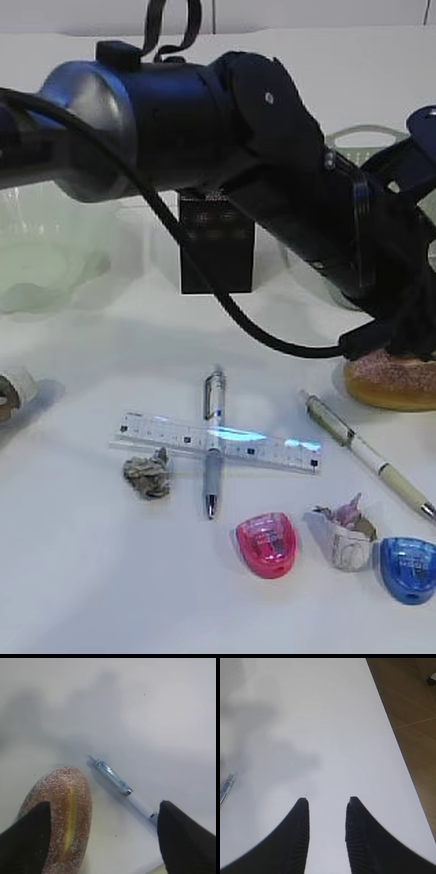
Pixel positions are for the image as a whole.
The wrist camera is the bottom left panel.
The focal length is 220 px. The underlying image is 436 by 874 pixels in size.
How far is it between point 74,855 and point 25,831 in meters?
0.098

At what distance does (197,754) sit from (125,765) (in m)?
0.087

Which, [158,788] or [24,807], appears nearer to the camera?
[24,807]

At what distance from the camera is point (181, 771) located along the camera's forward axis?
0.846 feet

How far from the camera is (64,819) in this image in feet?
0.569

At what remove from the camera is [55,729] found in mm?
273

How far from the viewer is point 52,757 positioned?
25.8 cm

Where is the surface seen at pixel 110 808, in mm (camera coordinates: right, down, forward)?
(3, 45, 237)

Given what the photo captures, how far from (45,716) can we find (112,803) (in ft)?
0.462

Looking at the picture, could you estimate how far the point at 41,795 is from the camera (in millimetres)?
180

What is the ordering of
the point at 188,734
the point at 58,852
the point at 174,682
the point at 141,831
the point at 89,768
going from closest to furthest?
the point at 58,852, the point at 141,831, the point at 89,768, the point at 188,734, the point at 174,682

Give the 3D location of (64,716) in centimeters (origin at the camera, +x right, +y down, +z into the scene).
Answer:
(-5.6, -6.3, 28.0)

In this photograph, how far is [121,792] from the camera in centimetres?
24.2

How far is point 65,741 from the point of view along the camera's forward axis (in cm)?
26.6

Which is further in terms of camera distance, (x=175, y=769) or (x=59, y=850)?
(x=175, y=769)

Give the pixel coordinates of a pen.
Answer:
[119,783]

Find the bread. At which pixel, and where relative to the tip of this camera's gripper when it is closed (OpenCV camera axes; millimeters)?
(65, 802), offset (-32, 2, 57)

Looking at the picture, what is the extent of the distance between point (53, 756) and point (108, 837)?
109 millimetres

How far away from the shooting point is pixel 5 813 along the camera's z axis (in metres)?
0.230
